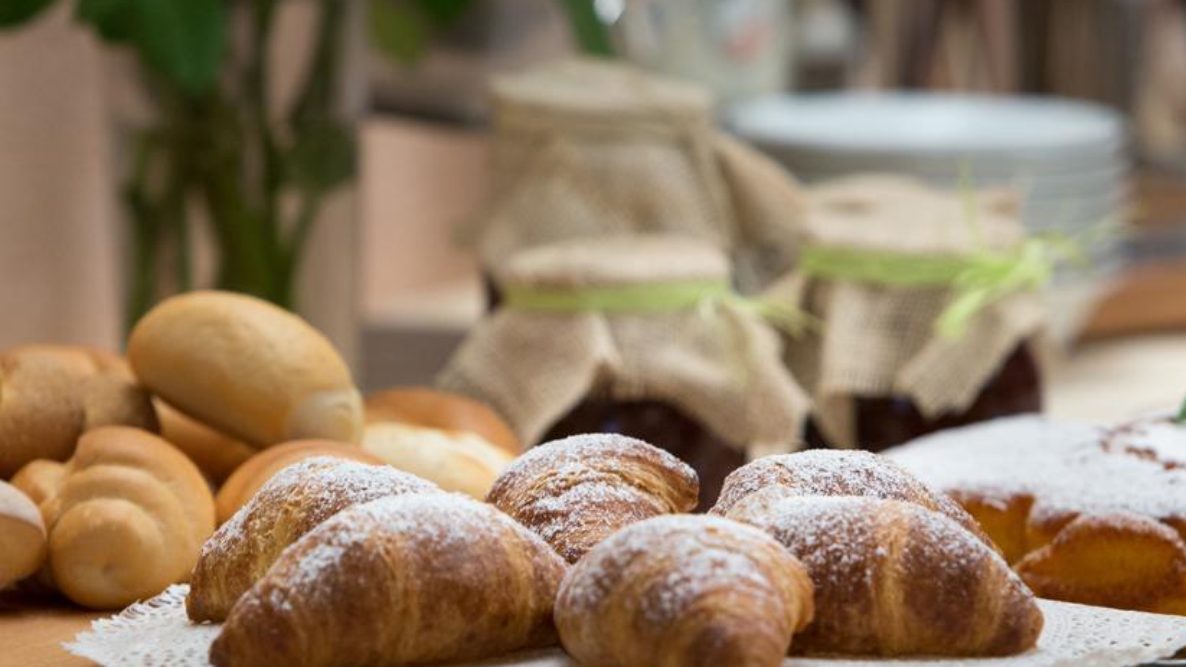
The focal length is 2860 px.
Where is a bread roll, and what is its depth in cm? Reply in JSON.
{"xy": [247, 369], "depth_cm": 107.1}
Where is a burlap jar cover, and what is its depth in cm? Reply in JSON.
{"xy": [631, 342], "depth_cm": 125.6}
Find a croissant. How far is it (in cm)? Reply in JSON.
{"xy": [395, 592], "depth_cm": 81.5}
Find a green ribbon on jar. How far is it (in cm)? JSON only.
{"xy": [659, 300], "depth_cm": 126.5}
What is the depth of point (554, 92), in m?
1.40
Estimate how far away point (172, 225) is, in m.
1.40
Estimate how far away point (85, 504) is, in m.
0.99
